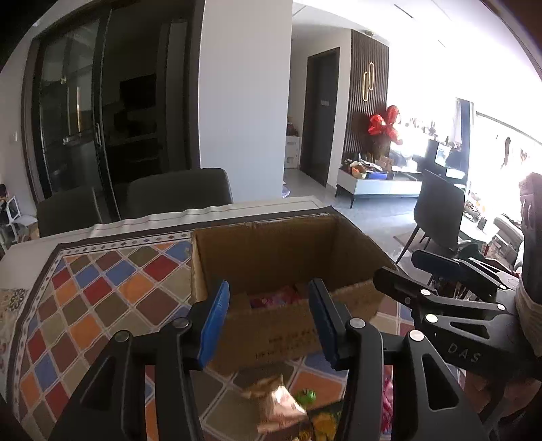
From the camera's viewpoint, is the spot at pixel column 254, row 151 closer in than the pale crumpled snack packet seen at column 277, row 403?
no
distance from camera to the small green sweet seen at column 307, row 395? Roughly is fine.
The small green sweet seen at column 307, row 395 sits about 198 millimeters away.
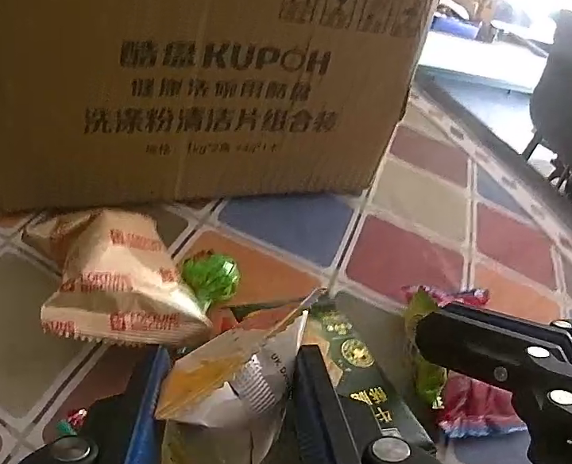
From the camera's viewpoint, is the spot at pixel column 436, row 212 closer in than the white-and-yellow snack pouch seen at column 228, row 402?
no
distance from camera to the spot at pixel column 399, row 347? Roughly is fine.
The spot at pixel column 399, row 347 sits about 227 millimeters away.
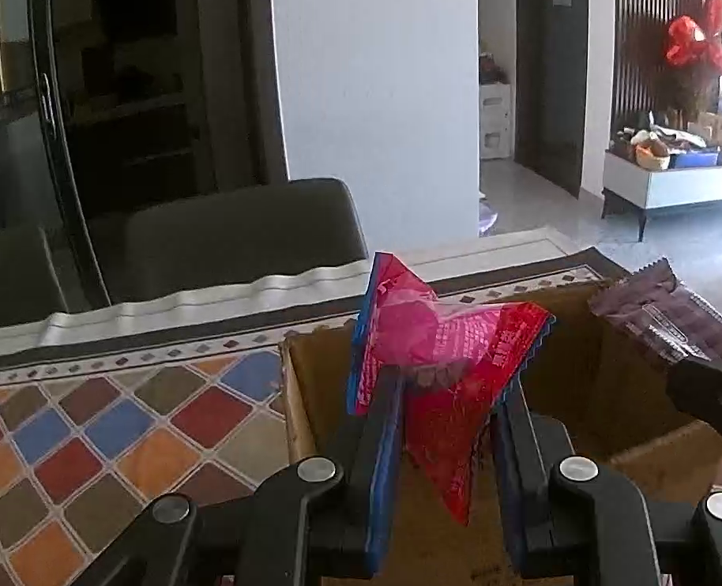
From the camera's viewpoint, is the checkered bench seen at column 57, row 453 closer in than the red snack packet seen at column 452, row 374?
no
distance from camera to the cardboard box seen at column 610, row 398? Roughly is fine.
The cardboard box seen at column 610, row 398 sits about 330 millimeters away.
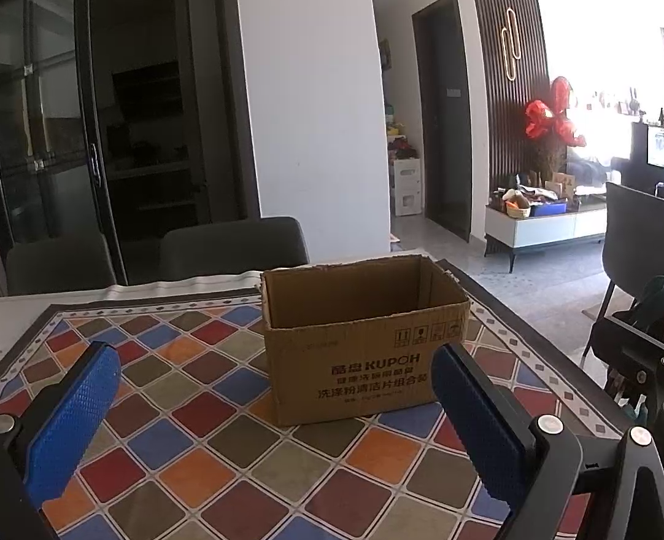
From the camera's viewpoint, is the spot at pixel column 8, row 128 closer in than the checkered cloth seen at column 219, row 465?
no
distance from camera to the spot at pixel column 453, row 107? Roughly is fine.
The spot at pixel column 453, row 107 sits about 3111 millimeters away.
